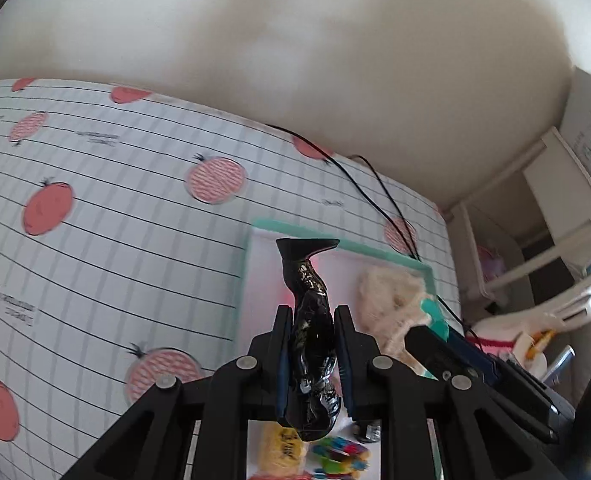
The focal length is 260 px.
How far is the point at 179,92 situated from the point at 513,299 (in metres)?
0.880

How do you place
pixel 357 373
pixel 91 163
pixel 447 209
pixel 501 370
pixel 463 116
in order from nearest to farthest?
1. pixel 357 373
2. pixel 501 370
3. pixel 91 163
4. pixel 463 116
5. pixel 447 209

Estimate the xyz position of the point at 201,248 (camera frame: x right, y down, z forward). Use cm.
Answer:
(-8.8, 0.8, 23.6)

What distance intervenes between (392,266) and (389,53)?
299 mm

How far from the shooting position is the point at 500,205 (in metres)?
0.451

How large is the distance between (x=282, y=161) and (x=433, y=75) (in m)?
0.269

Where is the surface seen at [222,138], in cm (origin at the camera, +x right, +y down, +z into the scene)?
(-9.3, -12.9, 30.8)

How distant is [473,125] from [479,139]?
0.035 metres

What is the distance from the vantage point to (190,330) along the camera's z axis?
19.9 centimetres

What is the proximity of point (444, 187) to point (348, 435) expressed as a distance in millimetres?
489

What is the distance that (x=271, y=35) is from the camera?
0.282 meters

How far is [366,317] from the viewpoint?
0.254 m

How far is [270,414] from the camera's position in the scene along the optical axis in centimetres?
6.3

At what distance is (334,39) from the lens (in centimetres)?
28.1

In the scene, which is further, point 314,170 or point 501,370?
point 314,170

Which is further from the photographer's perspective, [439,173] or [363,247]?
[439,173]

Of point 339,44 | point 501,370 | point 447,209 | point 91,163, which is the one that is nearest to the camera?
point 501,370

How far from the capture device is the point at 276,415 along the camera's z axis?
0.063m

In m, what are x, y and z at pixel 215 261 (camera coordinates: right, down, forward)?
(-0.074, 0.019, 0.236)

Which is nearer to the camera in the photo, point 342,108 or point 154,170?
point 154,170

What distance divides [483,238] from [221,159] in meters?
0.597

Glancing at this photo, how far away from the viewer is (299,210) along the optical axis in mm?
302

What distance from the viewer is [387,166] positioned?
18.20 inches
